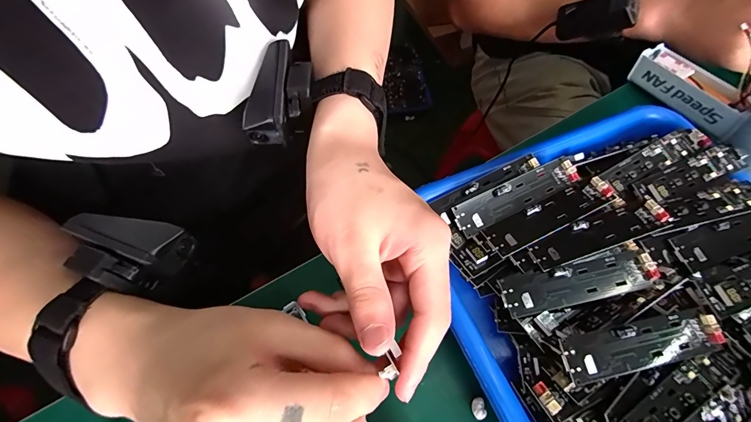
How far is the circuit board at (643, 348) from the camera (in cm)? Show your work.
Edge pixels: (563, 363), (719, 324)
Actual size ≈ 8.8 cm
Size in pixels = √((719 - 563)² + (363 - 324)²) = 161 px
Focal length ≈ 360 px
Distance = focal length · actual size / size in pixels = 360 · 8.8 / 161 = 19.7 cm
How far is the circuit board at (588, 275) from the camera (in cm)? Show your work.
Edge pixels: (503, 303), (653, 262)
Actual size ≈ 9.5 cm
Size in pixels = √((653 - 503)² + (303 - 262)²) = 156 px
Distance = focal length · actual size / size in pixels = 360 · 9.5 / 156 = 21.9 cm
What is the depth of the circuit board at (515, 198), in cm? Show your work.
Edge pixels: (458, 227), (576, 165)
Actual size ≈ 9.3 cm
Size in pixels = √((576 - 458)² + (227 - 165)²) = 133 px
Distance = focal length · actual size / size in pixels = 360 · 9.3 / 133 = 25.2 cm
